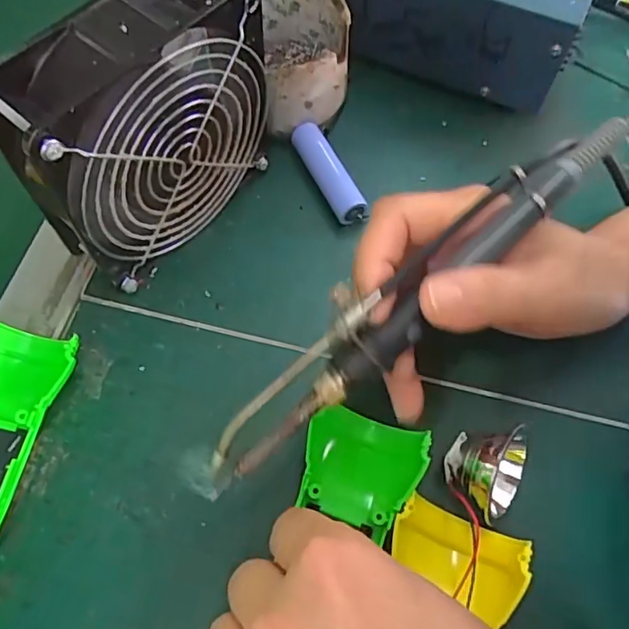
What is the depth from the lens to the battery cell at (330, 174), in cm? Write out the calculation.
Edge pixels: (297, 126), (358, 221)
Physical span across the line of sight: about 6.6 cm
Span in pixels = sqrt((358 - 297)^2 + (221 - 126)^2) = 113 px
Focal length: about 560 px
Depth = focal length * physical span / span in pixels = 560 * 6.6 / 113 = 32.7 cm
